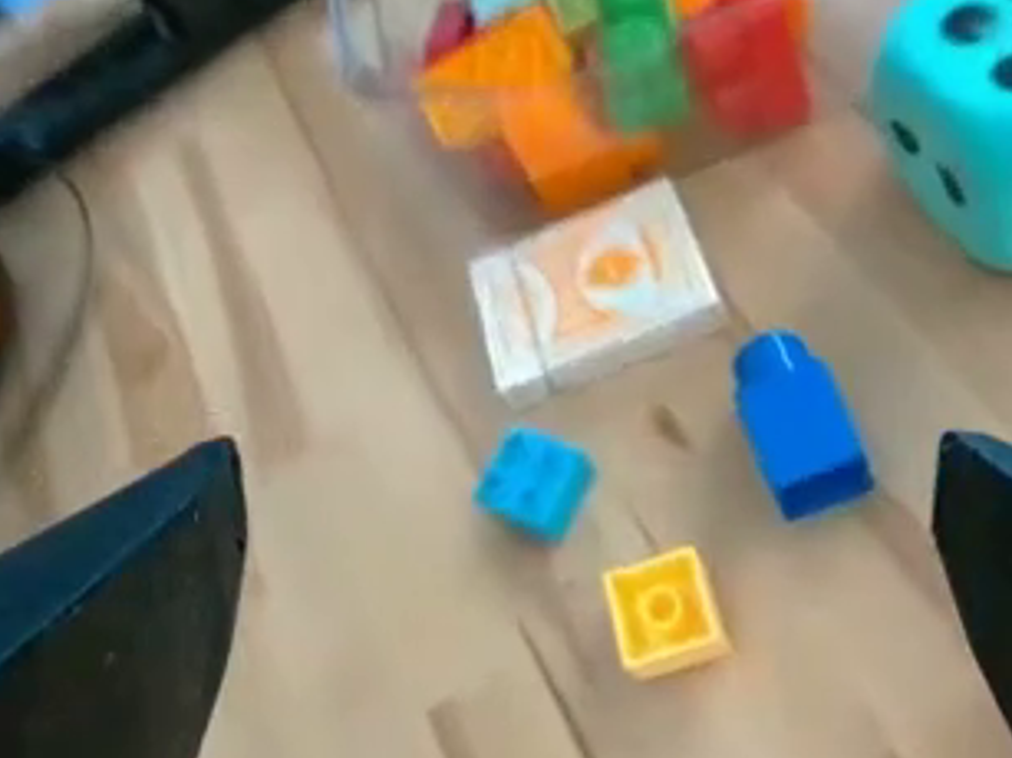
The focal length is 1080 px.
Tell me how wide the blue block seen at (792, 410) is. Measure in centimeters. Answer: 3.2 cm
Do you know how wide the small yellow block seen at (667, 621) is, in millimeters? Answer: 35 mm
